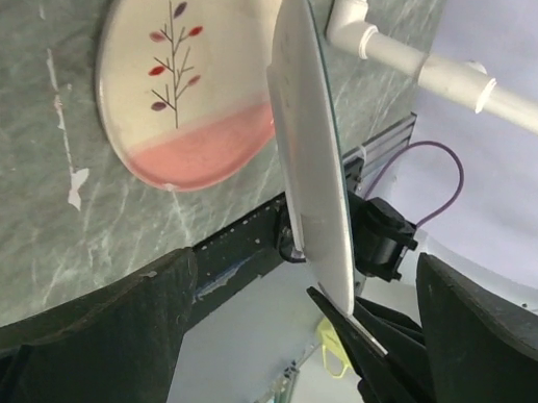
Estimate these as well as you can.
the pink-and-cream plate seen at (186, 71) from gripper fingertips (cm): 23.3
